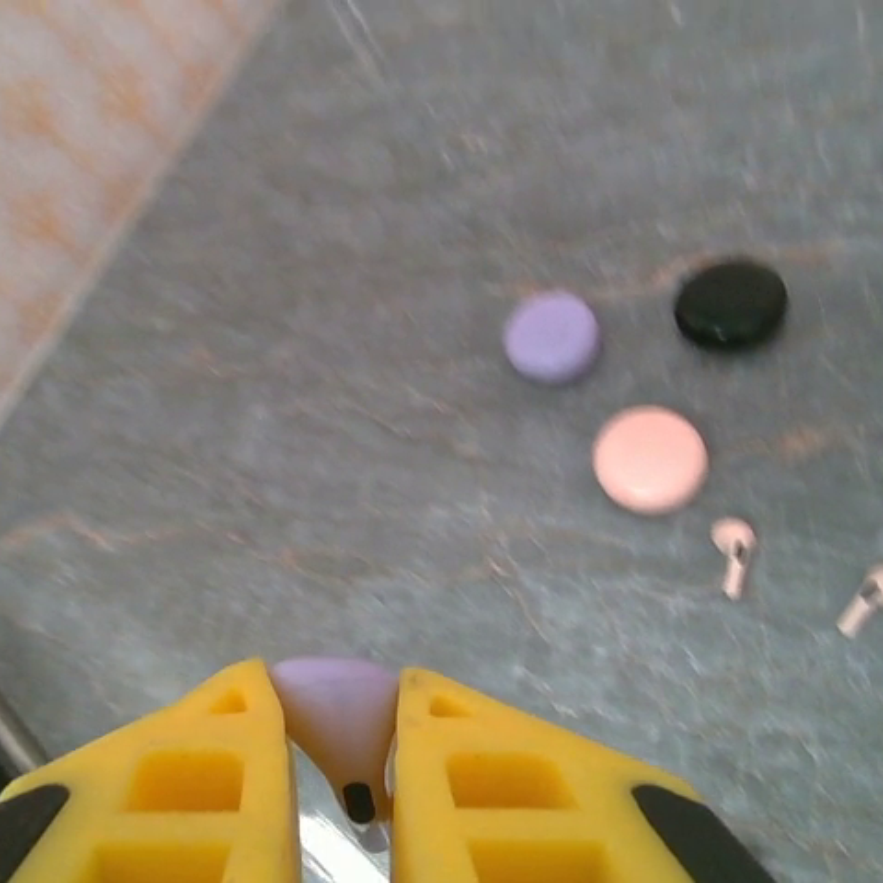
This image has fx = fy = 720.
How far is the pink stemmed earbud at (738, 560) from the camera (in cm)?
31.0
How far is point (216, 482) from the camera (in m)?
0.474
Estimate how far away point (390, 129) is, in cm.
52.7
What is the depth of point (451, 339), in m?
0.431
